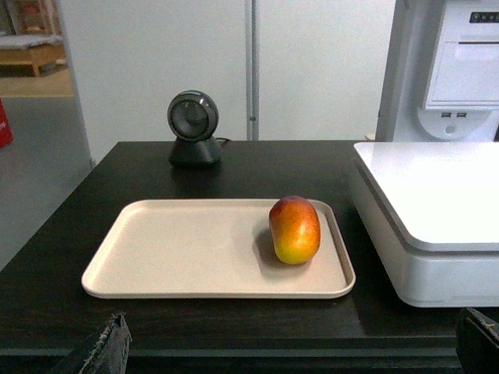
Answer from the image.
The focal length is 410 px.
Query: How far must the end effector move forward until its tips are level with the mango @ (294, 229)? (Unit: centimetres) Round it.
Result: 33 centimetres
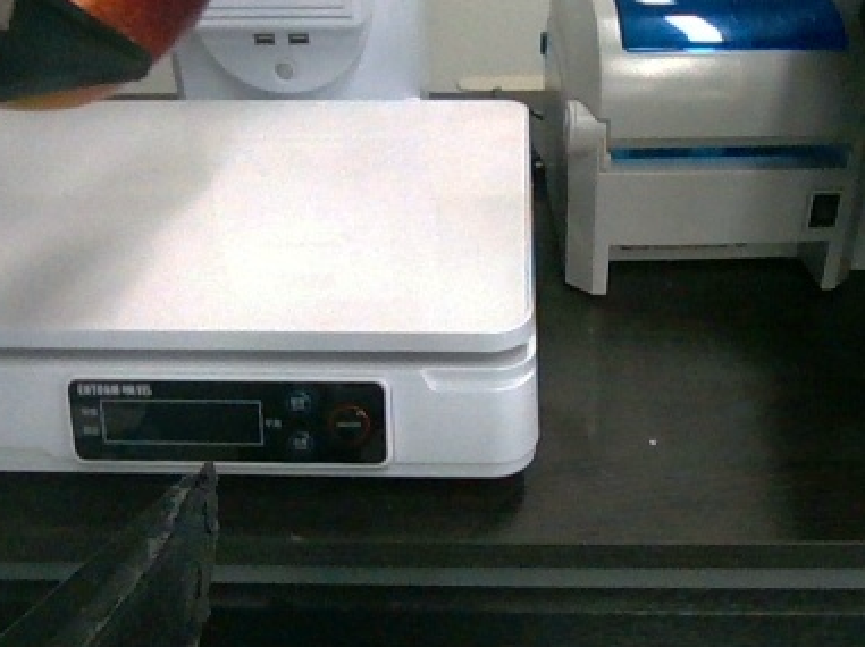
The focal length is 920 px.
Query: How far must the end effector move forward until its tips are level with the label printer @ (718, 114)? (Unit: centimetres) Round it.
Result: 41 centimetres
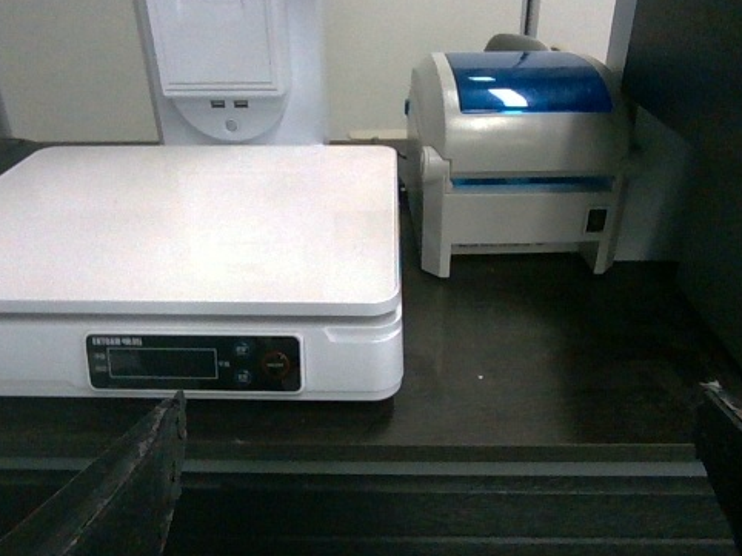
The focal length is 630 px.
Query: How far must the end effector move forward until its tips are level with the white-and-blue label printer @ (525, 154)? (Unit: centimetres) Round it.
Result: 42 centimetres
